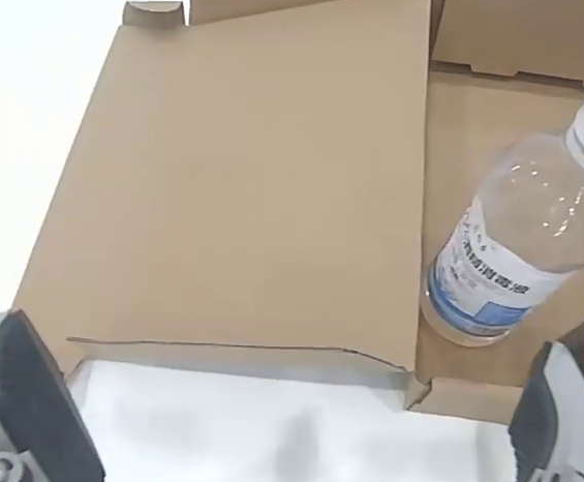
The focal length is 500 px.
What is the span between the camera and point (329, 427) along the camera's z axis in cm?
30.0

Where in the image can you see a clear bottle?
(545, 216)

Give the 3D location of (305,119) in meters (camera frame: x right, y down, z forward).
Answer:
(0.009, -0.085, 0.364)

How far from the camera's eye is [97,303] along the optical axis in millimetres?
325

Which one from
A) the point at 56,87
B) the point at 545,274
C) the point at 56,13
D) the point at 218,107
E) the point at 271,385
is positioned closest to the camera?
the point at 545,274

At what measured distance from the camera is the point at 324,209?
1.051 ft

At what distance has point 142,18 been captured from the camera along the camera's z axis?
0.459 m

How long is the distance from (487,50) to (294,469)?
0.361m

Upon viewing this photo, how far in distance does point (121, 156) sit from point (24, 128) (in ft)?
0.331

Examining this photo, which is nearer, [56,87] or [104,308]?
[104,308]

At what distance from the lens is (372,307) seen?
0.911 ft

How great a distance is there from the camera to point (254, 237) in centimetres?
32.3

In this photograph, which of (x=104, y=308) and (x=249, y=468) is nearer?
(x=249, y=468)

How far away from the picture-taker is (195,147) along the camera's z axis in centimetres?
37.8

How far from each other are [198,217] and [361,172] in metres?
0.113

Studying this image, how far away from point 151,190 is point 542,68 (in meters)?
0.333

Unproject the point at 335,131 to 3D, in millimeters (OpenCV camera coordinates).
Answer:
(30, -74, 351)

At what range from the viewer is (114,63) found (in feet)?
1.466
